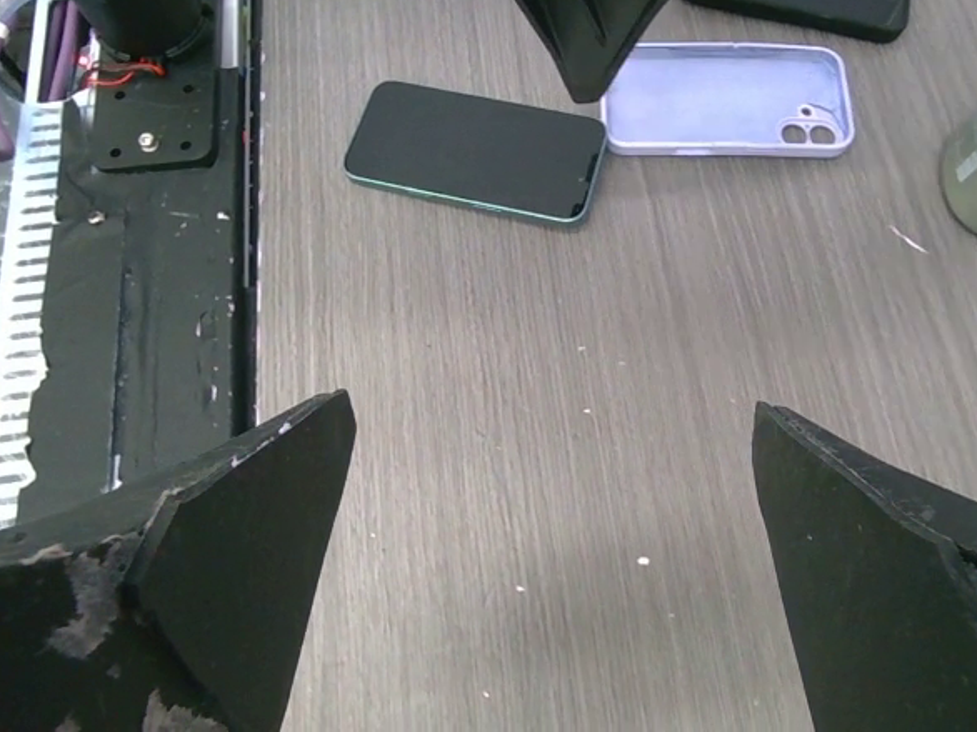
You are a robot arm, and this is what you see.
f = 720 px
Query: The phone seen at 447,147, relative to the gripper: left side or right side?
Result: Left, judging by the image.
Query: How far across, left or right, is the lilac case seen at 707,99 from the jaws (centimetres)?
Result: 9.1 cm right, more or less.
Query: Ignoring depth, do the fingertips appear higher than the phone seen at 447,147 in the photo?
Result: No.
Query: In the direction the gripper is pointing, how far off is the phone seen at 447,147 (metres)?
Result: Around 0.271 m forward.
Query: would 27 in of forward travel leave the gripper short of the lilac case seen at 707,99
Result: No.
